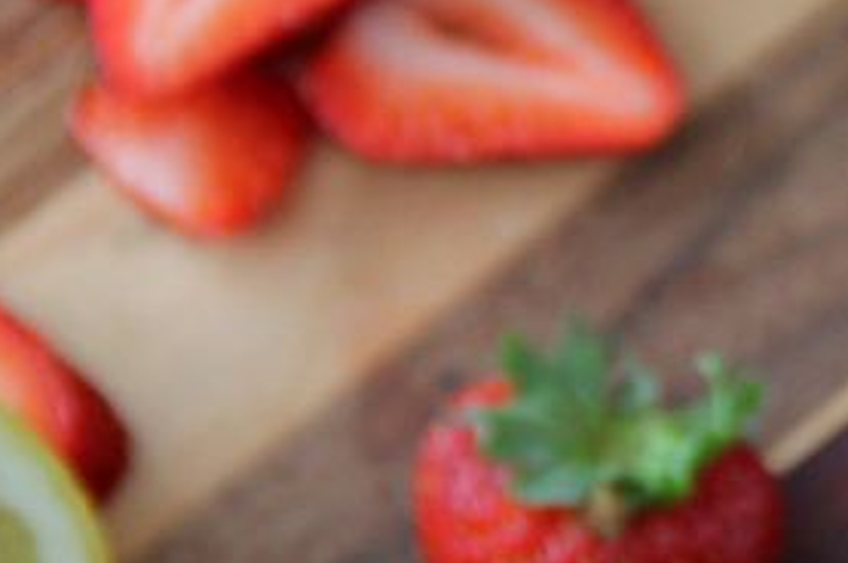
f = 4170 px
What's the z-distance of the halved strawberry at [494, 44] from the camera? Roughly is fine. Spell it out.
four hundred fifty-six millimetres
